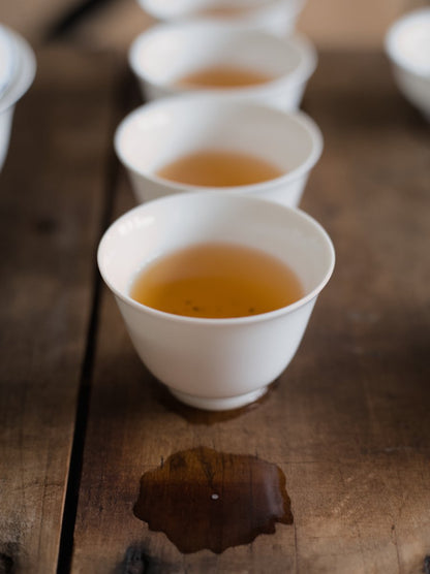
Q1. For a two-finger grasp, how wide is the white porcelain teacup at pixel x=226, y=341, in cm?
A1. About 6.6cm across.

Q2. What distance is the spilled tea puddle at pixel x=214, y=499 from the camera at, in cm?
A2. Roughly 35.0cm.

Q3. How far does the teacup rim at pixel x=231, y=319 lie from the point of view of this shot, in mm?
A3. Looks like 337mm.

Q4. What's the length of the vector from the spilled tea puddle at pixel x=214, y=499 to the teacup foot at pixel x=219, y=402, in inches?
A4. Around 1.4in, point to point.

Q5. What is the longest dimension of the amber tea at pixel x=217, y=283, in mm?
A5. I'd say 55mm.

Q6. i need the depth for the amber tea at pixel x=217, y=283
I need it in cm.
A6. About 39.8cm.

